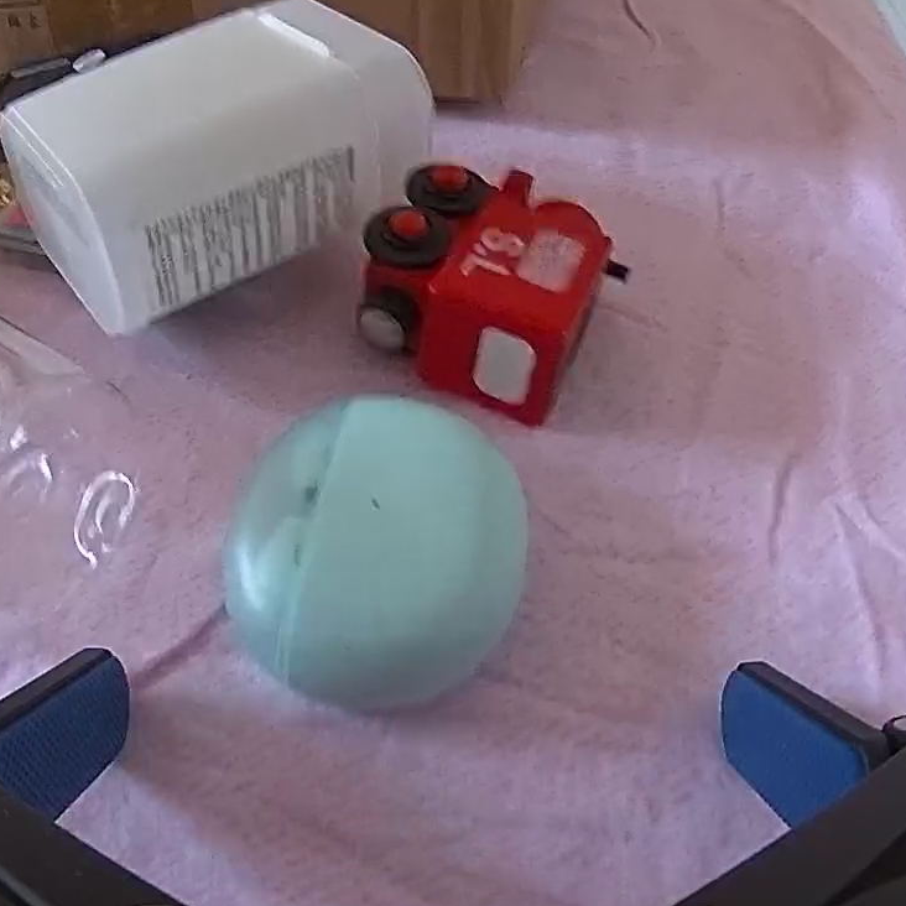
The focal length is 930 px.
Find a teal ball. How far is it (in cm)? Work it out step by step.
Pixel: (376, 548)
Endpoints: (233, 519), (524, 588)
Span in pixels = √((524 - 233)² + (588 - 519)²) = 299 px
Real span ≈ 5.1 cm
Distance from the camera = focal length × real span / span in pixels = 930 × 5.1 / 299 = 15.9 cm
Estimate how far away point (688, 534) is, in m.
0.175
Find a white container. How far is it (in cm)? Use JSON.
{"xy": [211, 170], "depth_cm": 17.3}
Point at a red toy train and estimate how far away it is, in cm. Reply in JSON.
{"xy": [491, 293], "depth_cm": 17.7}
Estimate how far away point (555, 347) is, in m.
0.175
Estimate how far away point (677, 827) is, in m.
0.137
